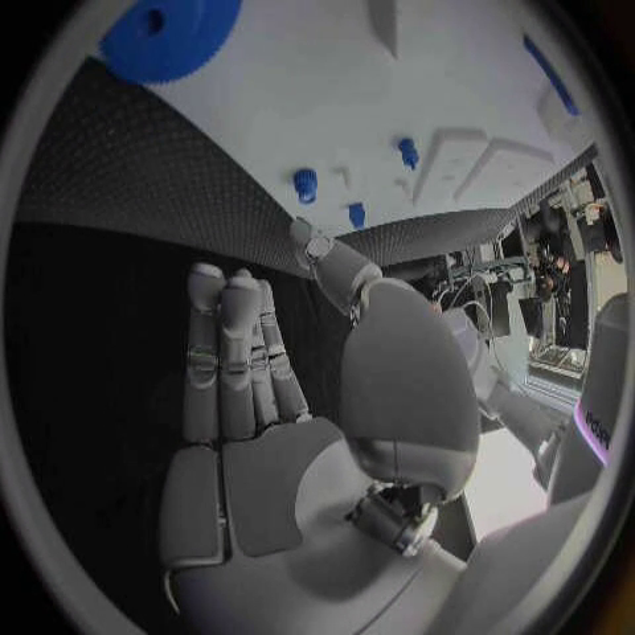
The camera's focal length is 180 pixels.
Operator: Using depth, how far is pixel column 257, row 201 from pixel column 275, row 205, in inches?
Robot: 1.0 inches.
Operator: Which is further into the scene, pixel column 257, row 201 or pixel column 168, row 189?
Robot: Pixel column 257, row 201.
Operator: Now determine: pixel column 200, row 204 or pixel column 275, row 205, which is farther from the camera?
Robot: Pixel column 275, row 205.
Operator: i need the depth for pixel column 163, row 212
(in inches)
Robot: 5.3 inches.
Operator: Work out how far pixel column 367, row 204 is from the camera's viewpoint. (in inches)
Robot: 8.1 inches.
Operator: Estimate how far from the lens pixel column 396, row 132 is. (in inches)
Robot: 4.0 inches.
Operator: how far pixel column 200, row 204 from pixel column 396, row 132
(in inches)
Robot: 7.3 inches.
